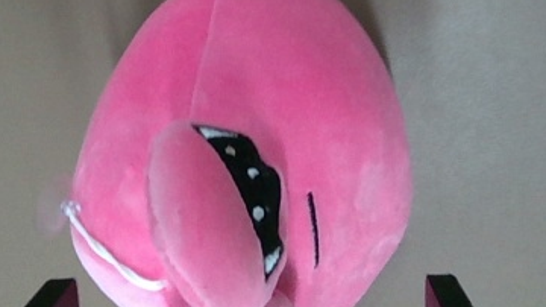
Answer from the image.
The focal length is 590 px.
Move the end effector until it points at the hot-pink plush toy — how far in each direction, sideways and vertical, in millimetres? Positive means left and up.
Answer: (+5, +19)
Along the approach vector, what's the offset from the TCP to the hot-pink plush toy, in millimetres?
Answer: 13
